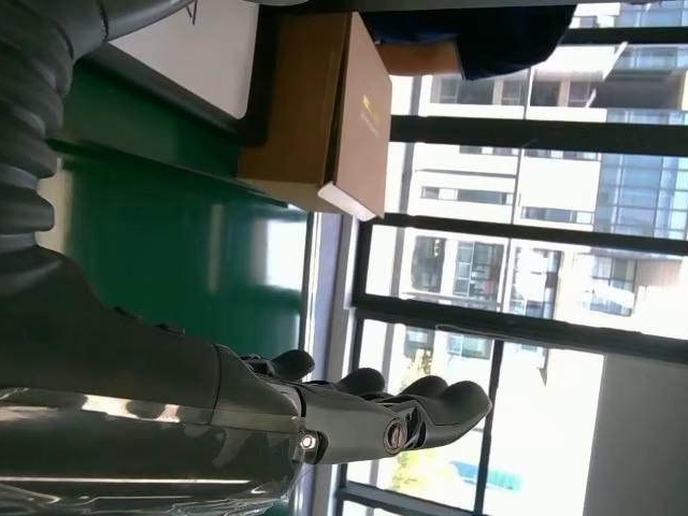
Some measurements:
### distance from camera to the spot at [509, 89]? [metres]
2.10 m

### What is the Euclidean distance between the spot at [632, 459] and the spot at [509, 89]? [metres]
1.64 m

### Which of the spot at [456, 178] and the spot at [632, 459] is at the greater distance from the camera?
the spot at [456, 178]

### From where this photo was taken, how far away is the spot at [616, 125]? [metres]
1.92 m

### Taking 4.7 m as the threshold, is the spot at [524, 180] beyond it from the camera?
nope

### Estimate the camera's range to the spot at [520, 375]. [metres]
2.01 m

